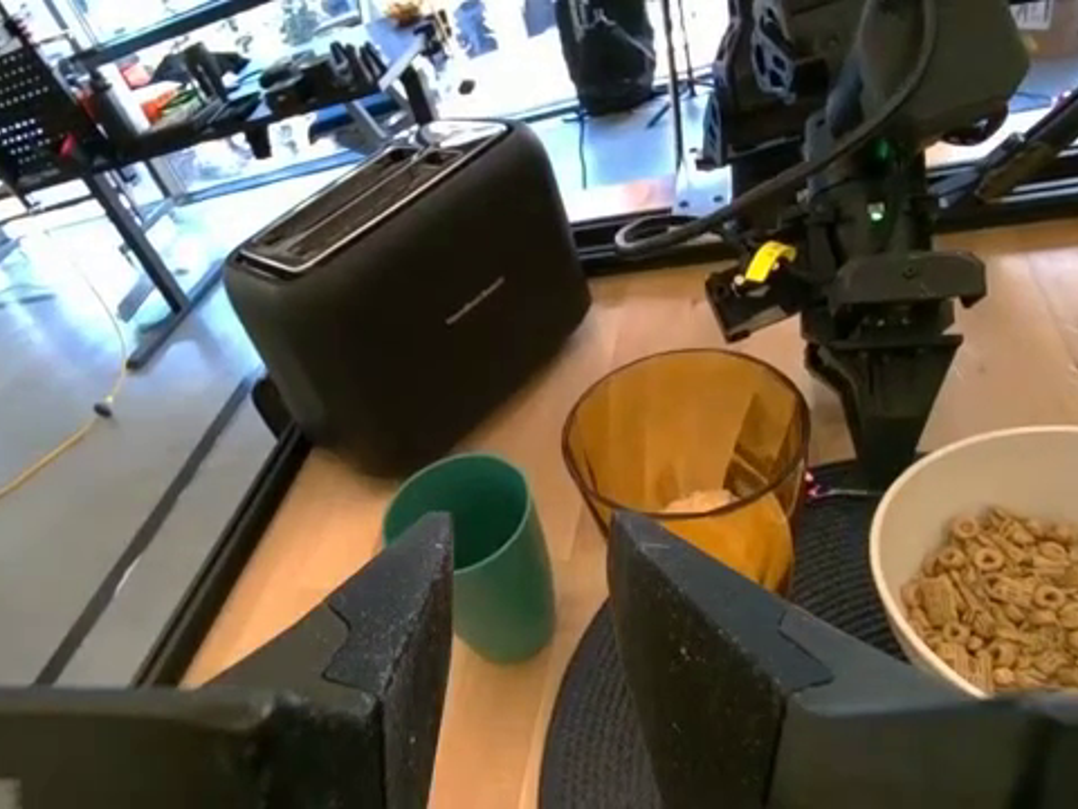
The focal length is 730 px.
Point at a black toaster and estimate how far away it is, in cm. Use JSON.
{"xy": [412, 288], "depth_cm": 47.4}
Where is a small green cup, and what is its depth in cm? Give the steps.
Pixel: (470, 486)
Endpoints: (423, 470), (552, 632)
Span in the image = √((552 − 423)² + (632 − 470)²) = 207 px
Actual span ≈ 11.3 cm
Depth = focal length × actual span ÷ span in the image = 730 × 11.3 ÷ 207 = 39.9 cm
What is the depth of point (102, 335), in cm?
317.7
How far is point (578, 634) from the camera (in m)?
0.403
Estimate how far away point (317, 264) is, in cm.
44.8
